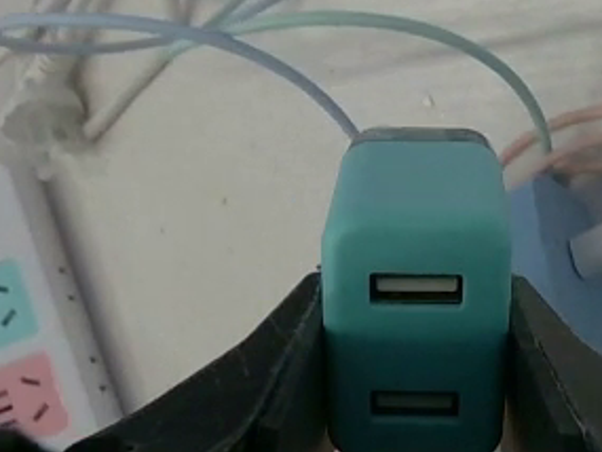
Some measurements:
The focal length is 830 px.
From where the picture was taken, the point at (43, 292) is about 36.2 centimetres away.
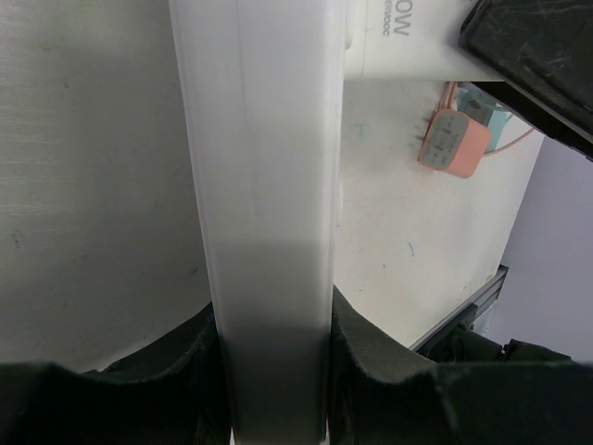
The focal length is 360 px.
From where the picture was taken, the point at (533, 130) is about 50.5 centimetres away.
